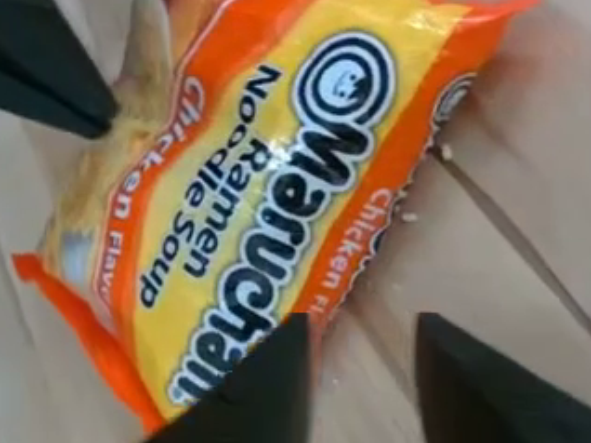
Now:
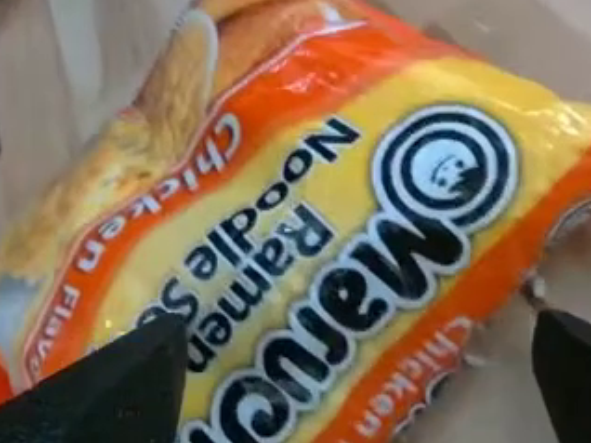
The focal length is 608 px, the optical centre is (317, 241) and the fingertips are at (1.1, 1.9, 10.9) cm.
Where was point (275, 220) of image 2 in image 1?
[239, 152]
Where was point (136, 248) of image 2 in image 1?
[152, 194]
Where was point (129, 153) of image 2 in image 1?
[129, 119]
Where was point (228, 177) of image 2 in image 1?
[204, 127]
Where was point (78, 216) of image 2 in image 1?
[106, 176]
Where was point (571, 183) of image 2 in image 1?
[437, 72]
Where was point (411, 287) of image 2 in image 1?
[338, 176]
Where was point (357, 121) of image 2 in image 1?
[278, 63]
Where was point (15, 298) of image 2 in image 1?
[78, 248]
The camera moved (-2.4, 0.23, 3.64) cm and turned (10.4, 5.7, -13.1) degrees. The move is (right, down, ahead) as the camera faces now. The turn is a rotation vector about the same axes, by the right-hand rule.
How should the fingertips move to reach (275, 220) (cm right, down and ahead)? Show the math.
In image 1: (239, 152)
Lens distortion: small
Without the rotation = (239, 152) rotated by (-10.4, -5.7, 13.1) degrees = (188, 239)
Shift in x = 188 - 275 = -87 px
Pixels from centre = 188 - 317 = -129 px
Depth = (focal length · move right - pixels from centre · move ahead) / shift = (608 · (-2.4) - (-129) · 3.64) / (-87) = (-1459.2 - (-469.56)) / (-87) = -989.64 / (-87) = 11.4 cm
Right of the camera = (x - centre x) · depth / focal length = (275 - 317) · 11.4 / 608 = -0.8 cm
Down from the camera = (y - centre y) · depth / focal length = (220 - 241) · 11.4 / 608 = -0.4 cm
From the fingertips = (right, down, depth) - fingertips = (-0.8, -0.4, 11.4) - (1.1, 1.9, 10.9) = (-1.9, -2.3, 0.5) cm
Is that point where the fingertips would close? no
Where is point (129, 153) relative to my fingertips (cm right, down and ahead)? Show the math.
In image 1: (129, 119)
Lens distortion: small
Without the rotation = (129, 119) rotated by (-10.4, -5.7, 13.1) degrees = (87, 182)
Shift in x = 87 - 129 = -42 px
Pixels from centre = 87 - 317 = -230 px
Depth = (focal length · move right - pixels from centre · move ahead) / shift = (608 · (-2.4) - (-230) · 3.64) / (-42) = (-1459.2 - (-837.2)) / (-42) = -622 / (-42) = 14.8 cm
Right of the camera = (x - centre x) · depth / focal length = (129 - 317) · 14.8 / 608 = -4.6 cm
Down from the camera = (y - centre y) · depth / focal length = (153 - 241) · 14.8 / 608 = -2.1 cm
From the fingertips = (right, down, depth) - fingertips = (-4.6, -2.1, 14.8) - (1.1, 1.9, 10.9) = (-5.7, -4.0, 3.9) cm
Is that point where the fingertips would close? no
